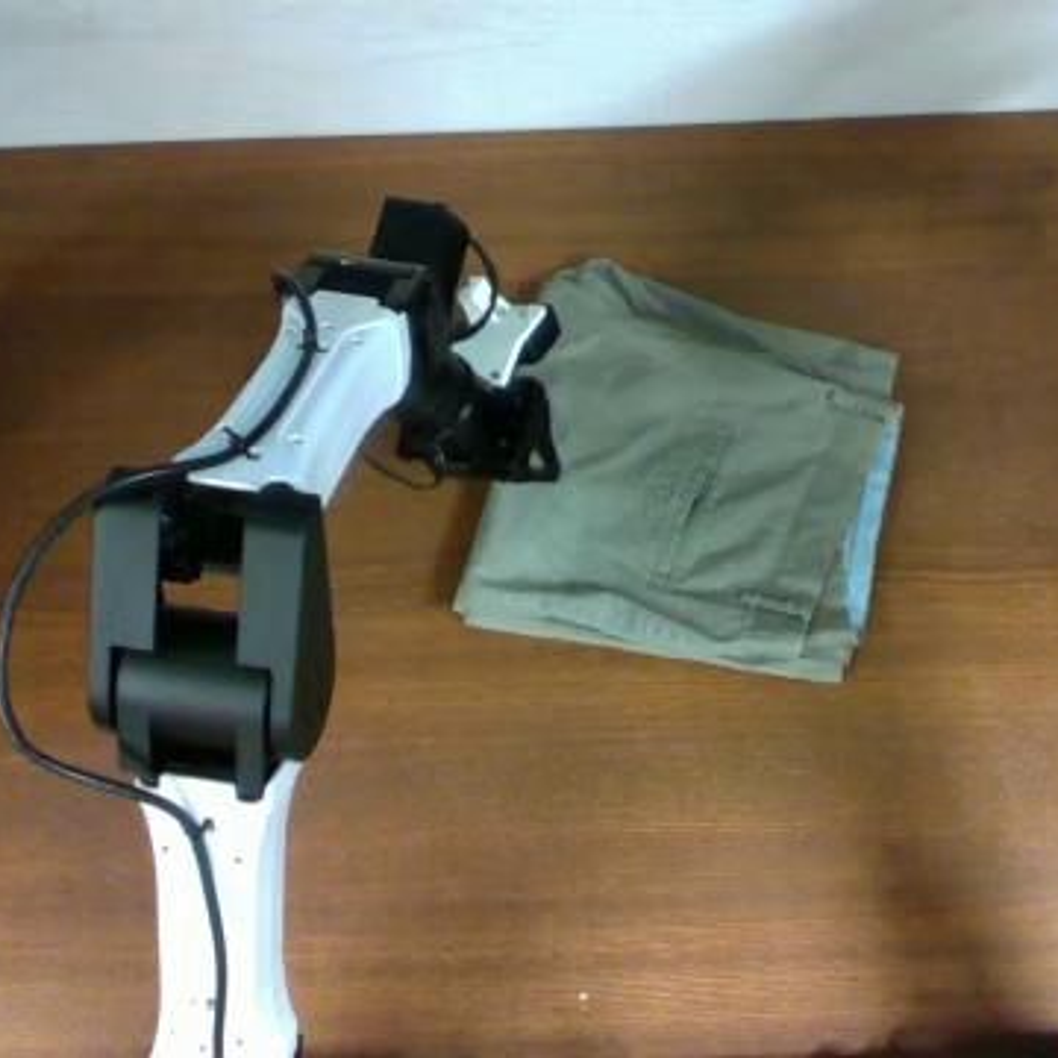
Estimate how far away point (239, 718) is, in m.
0.572
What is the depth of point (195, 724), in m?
0.576
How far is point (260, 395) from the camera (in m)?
0.632
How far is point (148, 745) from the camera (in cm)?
58.6
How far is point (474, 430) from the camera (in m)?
0.866
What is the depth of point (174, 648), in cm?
57.7
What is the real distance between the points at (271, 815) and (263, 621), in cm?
11.1
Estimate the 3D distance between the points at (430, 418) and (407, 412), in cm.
1.8
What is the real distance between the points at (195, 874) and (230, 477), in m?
0.185
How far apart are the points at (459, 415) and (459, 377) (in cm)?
2.4
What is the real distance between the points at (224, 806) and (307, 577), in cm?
11.7
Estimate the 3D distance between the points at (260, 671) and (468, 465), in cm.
33.2
